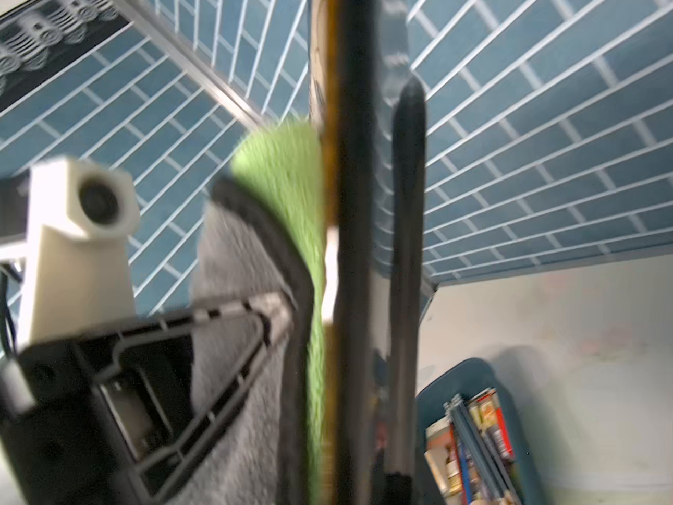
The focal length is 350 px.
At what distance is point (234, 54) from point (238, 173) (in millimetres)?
649

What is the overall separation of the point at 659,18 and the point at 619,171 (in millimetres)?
170

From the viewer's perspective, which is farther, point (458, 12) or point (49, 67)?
point (49, 67)

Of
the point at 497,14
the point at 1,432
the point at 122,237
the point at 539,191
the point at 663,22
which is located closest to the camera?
the point at 1,432

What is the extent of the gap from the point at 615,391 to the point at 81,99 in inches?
35.34

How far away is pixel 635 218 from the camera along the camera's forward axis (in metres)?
0.441

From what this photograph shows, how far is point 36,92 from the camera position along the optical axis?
0.632 m

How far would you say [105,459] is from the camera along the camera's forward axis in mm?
138

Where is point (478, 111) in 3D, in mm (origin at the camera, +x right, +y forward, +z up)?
(196, 469, 179)

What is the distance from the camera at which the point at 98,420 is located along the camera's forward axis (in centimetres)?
13.9

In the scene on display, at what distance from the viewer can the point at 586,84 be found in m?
0.366

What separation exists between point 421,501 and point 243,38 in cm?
70.3

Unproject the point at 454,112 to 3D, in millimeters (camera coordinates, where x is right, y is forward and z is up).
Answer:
(170, 492, 185)

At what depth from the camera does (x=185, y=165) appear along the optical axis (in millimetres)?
715

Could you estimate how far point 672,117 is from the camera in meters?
0.338

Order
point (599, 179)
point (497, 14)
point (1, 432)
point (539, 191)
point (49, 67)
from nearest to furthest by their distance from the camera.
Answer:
1. point (1, 432)
2. point (497, 14)
3. point (599, 179)
4. point (539, 191)
5. point (49, 67)

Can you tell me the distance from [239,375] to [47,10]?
0.809 meters

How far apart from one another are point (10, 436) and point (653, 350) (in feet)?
1.716

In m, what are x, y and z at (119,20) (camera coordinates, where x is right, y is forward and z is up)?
(-0.395, 0.700, 0.397)

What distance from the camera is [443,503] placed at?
0.071 meters

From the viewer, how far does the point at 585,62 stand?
351 mm

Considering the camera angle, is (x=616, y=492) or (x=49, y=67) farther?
(x=49, y=67)

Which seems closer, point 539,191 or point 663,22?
point 663,22
